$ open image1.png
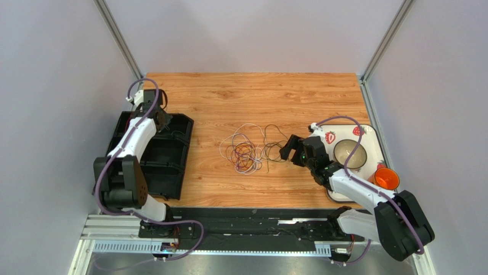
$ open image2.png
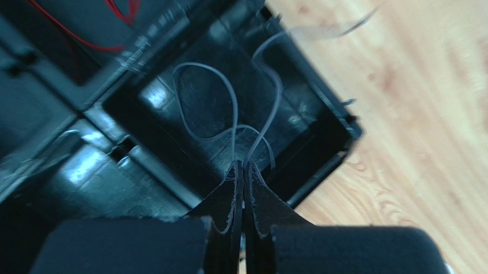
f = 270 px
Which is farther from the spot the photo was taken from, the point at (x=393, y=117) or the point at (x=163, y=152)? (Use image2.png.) Farther: the point at (x=393, y=117)
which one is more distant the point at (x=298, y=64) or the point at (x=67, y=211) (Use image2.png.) The point at (x=67, y=211) is the farther one.
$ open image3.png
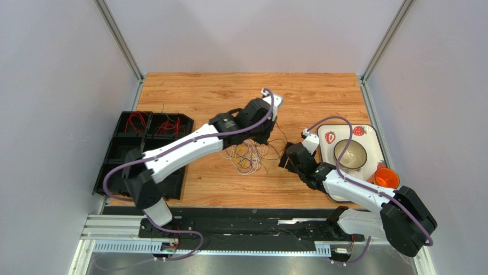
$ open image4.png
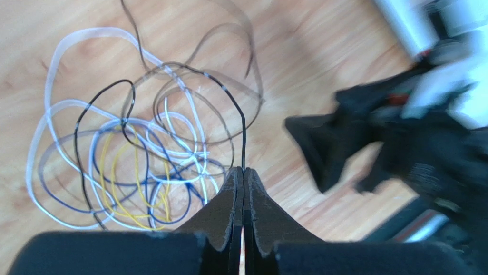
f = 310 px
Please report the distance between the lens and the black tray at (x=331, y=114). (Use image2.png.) Depth: 18.6cm.
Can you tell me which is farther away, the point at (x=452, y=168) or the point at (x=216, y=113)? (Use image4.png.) Farther: the point at (x=216, y=113)
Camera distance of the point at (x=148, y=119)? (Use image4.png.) Around 33.2cm.
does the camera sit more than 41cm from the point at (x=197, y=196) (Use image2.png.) no
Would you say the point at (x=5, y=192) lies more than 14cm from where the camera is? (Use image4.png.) yes
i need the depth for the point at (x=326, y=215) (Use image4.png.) It's 36.2cm away.
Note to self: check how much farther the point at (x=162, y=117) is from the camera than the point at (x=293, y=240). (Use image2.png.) Approximately 19.8cm.
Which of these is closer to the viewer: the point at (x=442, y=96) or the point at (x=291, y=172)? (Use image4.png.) Going with the point at (x=442, y=96).
